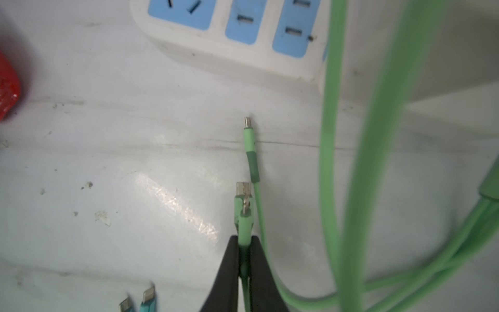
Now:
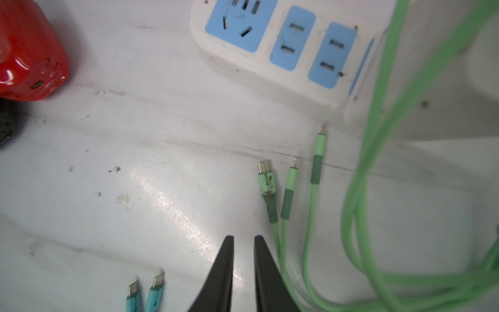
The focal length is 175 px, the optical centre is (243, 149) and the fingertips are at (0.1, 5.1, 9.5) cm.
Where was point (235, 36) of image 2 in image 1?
[183, 14]
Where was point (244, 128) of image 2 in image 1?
[217, 120]
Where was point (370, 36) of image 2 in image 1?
out of view
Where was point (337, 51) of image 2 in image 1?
[303, 11]
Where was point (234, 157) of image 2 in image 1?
[210, 154]
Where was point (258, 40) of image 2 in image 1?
[209, 14]
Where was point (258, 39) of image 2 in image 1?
[210, 13]
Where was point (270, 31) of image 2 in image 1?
[222, 1]
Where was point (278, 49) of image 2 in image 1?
[234, 21]
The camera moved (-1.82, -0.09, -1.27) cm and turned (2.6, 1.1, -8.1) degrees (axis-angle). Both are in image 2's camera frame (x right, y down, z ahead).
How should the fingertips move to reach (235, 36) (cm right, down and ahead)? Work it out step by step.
Match in image 1: (183, 14)
Lens distortion: small
Corrected for the turn = (183, 14) rotated by (-2.6, -1.1, 8.1) degrees = (200, 19)
Shift in x = 200 − 235 = -35 px
Pixels from centre = 200 − 243 = -43 px
Depth = (focal length × move right − pixels from centre × move ahead) ÷ shift = (175 × (-1.82) − (-43) × (-1.27)) ÷ (-35) = (-318.5 − 54.61) ÷ (-35) = -373.11 ÷ (-35) = 10.7 cm
Right of the camera ≈ -0.5 cm
Down from the camera ≈ -6.5 cm
From the fingertips = (right, down, depth) − fingertips = (-0.5, -6.5, 10.7) − (0.1, 5.1, 9.5) = (-0.6, -11.6, 1.2) cm
If I closed now, would that point be between the fingertips? no
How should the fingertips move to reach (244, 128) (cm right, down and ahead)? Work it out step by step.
Match in image 1: (217, 120)
Lens distortion: small
Corrected for the turn = (217, 120) rotated by (-2.6, -1.1, 8.1) degrees = (218, 124)
Shift in x = 218 − 244 = -26 px
Pixels from centre = 218 − 243 = -25 px
Depth = (focal length × move right − pixels from centre × move ahead) ÷ shift = (175 × (-1.82) − (-25) × (-1.27)) ÷ (-26) = (-318.5 − 31.75) ÷ (-26) = -350.25 ÷ (-26) = 13.5 cm
Right of the camera = (x − centre x) × depth ÷ focal length = (244 − 243) × 13.5 ÷ 175 = 0.1 cm
Down from the camera = (y − centre y) × depth ÷ focal length = (128 − 149) × 13.5 ÷ 175 = -1.6 cm
From the fingertips = (right, down, depth) − fingertips = (0.1, -1.6, 13.5) − (0.1, 5.1, 9.5) = (0.0, -6.7, 4.0) cm
If I closed now, would that point be between the fingertips? no
